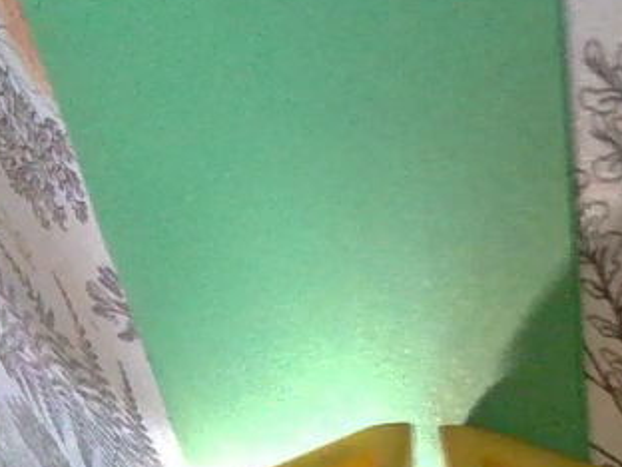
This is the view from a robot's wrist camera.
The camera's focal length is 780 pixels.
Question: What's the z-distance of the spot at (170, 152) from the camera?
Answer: around 117 millimetres

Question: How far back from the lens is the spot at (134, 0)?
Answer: around 104 millimetres

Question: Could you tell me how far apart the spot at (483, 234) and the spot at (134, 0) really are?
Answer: around 59 millimetres

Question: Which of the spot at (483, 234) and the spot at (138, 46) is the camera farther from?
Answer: the spot at (138, 46)

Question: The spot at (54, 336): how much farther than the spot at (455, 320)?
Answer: around 145 millimetres

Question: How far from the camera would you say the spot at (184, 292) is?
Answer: around 138 millimetres

